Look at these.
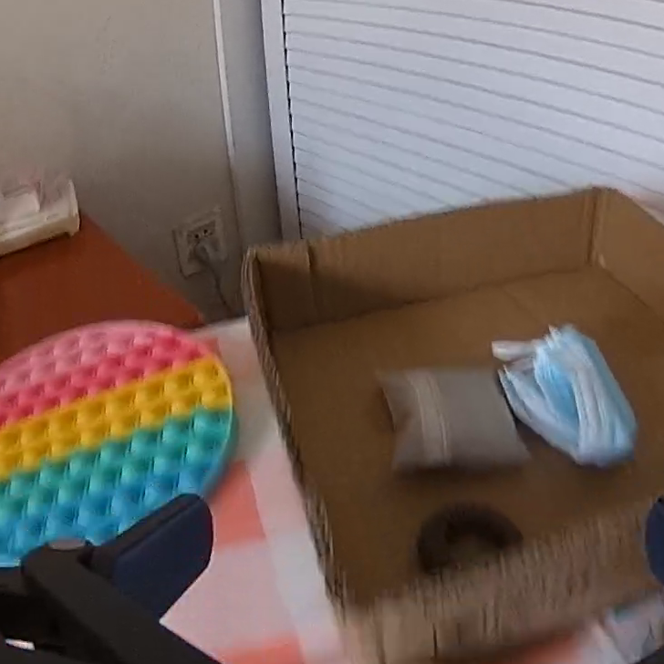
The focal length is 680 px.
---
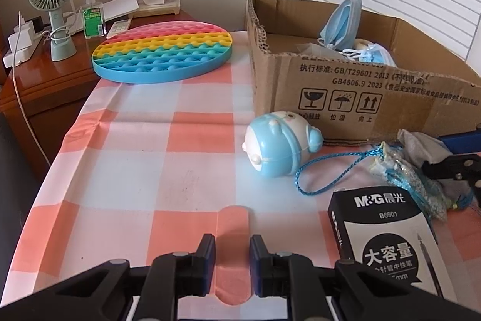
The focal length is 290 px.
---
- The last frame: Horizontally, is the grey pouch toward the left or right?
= right
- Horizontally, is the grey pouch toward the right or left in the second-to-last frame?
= right
